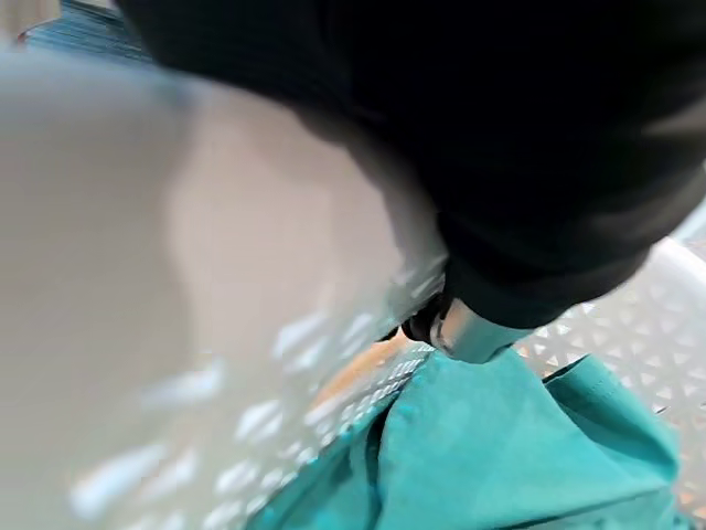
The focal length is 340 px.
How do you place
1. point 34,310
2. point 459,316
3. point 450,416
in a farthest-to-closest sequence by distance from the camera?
point 450,416 > point 459,316 > point 34,310

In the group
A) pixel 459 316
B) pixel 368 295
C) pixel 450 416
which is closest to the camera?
pixel 368 295

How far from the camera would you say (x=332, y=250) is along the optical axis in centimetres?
5.5

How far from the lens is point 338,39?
4.7 cm

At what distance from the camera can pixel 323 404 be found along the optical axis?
3.49 inches

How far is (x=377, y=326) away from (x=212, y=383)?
3.3 centimetres

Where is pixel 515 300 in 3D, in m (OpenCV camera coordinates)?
(0.032, 0.003, 0.072)

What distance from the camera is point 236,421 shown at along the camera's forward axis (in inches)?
2.26

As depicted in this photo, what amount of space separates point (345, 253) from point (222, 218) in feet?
0.063

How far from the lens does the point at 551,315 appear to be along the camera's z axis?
0.241ft

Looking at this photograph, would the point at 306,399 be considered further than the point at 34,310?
Yes

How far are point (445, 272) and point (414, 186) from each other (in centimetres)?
2.5

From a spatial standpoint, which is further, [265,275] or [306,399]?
[306,399]

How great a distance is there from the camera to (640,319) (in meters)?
0.165

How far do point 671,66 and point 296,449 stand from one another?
111 mm

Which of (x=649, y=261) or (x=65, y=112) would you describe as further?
(x=649, y=261)

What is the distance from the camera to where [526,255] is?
63 mm

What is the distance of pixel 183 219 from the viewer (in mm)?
44

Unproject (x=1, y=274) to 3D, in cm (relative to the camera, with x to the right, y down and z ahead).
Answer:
(-3.6, -0.1, 3.4)

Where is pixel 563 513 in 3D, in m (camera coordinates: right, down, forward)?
(0.079, 0.089, 0.134)

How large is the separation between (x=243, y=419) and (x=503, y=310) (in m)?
0.057

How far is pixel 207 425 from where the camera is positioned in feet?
0.168

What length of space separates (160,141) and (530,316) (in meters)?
0.073
